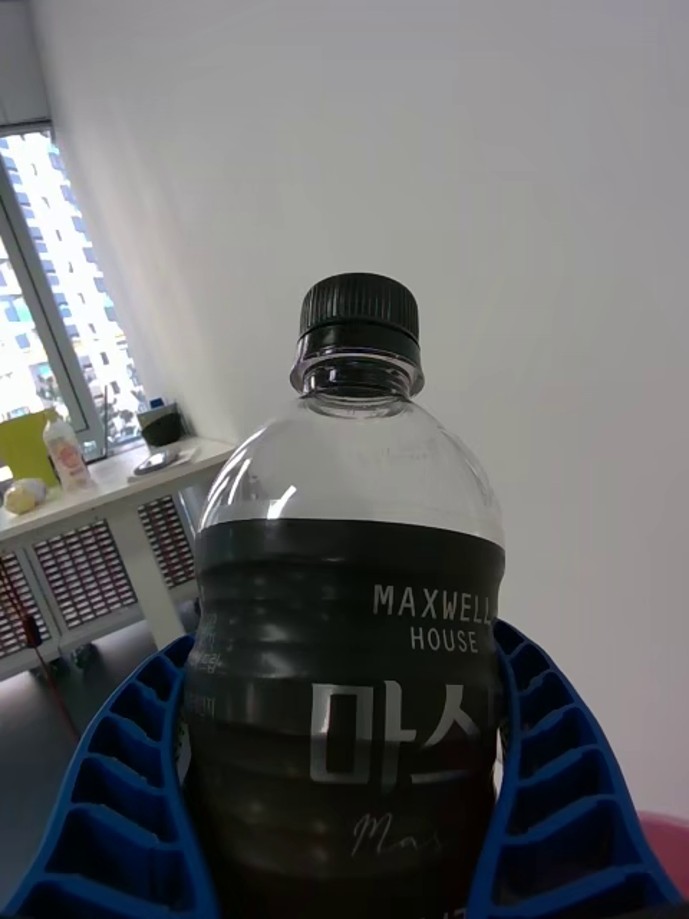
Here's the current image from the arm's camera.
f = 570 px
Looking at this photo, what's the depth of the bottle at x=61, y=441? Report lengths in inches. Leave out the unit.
54.0
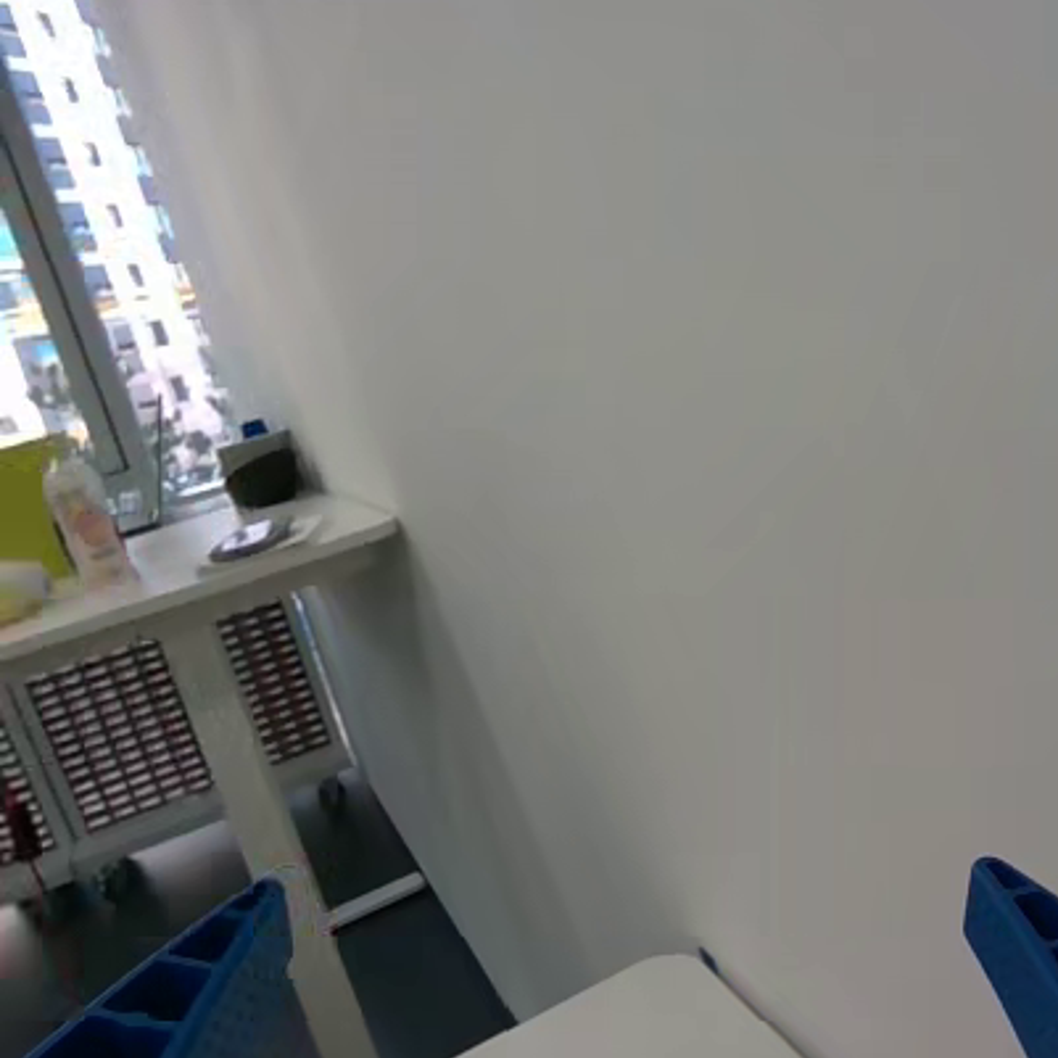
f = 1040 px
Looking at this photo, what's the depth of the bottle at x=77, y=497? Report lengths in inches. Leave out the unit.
55.1
